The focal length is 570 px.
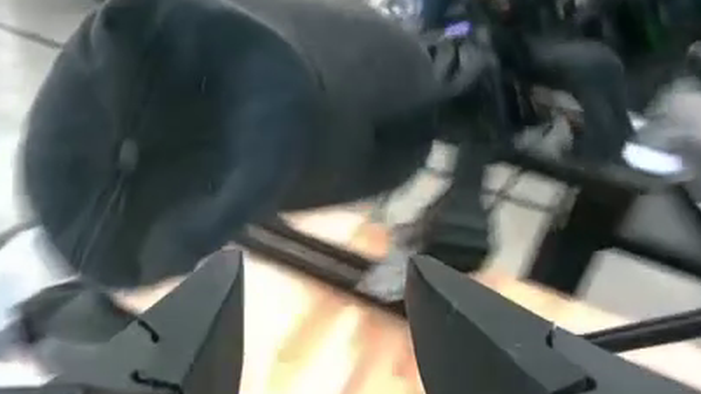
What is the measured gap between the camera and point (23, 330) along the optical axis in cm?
51.9

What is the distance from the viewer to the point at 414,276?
4.10 inches

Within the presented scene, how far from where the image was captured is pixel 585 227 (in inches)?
37.62

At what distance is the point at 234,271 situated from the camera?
95 mm

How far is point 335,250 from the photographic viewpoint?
31.53 inches

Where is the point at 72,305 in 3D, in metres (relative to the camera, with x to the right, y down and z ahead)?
(-0.275, 0.108, 0.531)

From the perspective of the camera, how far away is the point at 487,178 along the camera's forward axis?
0.72m

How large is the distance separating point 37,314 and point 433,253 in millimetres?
437

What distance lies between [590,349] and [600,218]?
94.0cm

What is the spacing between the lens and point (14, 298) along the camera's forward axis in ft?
1.75

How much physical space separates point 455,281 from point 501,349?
0.071 feet

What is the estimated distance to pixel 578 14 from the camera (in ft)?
1.09

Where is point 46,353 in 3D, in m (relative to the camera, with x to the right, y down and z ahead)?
(-0.278, 0.143, 0.488)

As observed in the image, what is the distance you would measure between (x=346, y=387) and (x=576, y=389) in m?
0.60

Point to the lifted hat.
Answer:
(227, 122)
